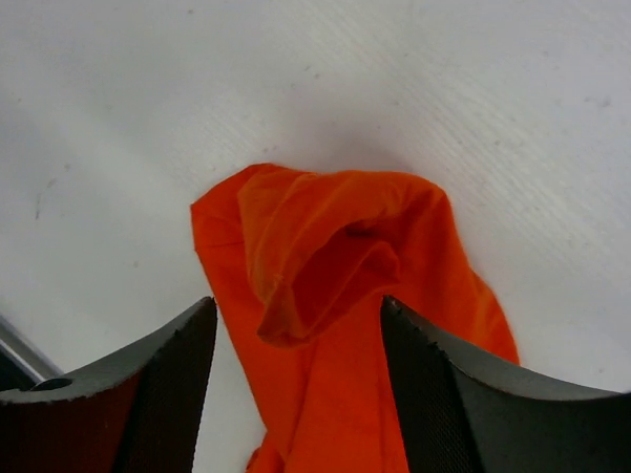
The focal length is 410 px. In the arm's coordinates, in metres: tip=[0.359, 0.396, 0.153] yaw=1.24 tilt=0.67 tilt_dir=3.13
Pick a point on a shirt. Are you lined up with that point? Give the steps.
Shirt: at (320, 262)
Where the gripper would land if lowered vertically: (339, 239)
Offset right in the picture ~ -0.007 m
Offset up in the picture ~ -0.010 m
Picture right, in the arm's axes = (cos(yaw), sin(yaw)) = (cos(1.24), sin(1.24)) = (0.325, 0.946)
Picture up, in the arm's axes = (-sin(yaw), cos(yaw)) = (-0.946, 0.325)
Move = offset right * picture right + offset up * picture up = -0.007 * (0.325, 0.946) + (-0.010) * (-0.946, 0.325) = (0.007, -0.010) m
Goal = tip + move = (0.359, 0.396) + (0.007, -0.010) = (0.366, 0.386) m
Length of the move = sqrt(0.007**2 + (-0.010)**2) = 0.012 m
Lined up (within 0.02 m)? 0.012 < 0.02, so yes
